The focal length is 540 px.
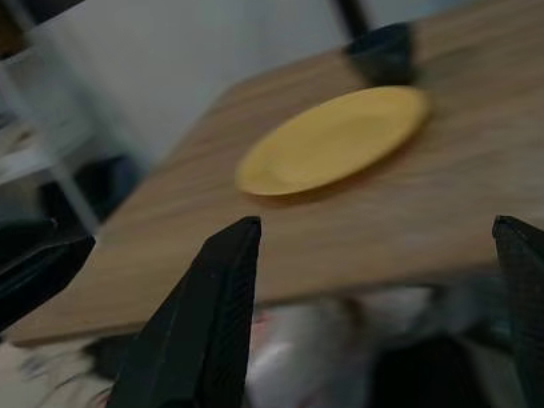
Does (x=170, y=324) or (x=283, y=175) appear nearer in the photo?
(x=170, y=324)

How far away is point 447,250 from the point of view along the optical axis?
0.347 m

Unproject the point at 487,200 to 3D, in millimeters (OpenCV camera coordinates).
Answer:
(152, -2, 371)

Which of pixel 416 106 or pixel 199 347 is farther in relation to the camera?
pixel 416 106

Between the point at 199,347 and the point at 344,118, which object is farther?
the point at 344,118

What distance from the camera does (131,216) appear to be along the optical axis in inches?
27.45

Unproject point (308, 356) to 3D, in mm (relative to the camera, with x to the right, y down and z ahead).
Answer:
(69, 278, 1010)

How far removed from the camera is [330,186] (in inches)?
19.88

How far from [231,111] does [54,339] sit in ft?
1.574

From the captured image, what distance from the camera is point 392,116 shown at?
568 mm

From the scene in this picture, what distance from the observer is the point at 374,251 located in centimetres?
38.4

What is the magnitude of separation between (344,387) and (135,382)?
105.5cm

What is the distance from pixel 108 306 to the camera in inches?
19.89

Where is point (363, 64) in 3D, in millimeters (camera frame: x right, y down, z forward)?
(107, -164, 616)

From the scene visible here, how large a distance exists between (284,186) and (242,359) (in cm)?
45.6

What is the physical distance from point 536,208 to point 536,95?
7.21 inches

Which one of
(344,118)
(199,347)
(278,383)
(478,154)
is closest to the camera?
(199,347)

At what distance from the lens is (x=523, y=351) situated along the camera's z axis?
92 millimetres

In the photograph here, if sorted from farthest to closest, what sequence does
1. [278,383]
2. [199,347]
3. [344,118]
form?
[278,383] > [344,118] > [199,347]

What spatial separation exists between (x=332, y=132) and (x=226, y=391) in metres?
0.565

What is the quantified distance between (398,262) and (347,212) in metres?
0.094

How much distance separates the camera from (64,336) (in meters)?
0.487

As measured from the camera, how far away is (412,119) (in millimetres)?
516
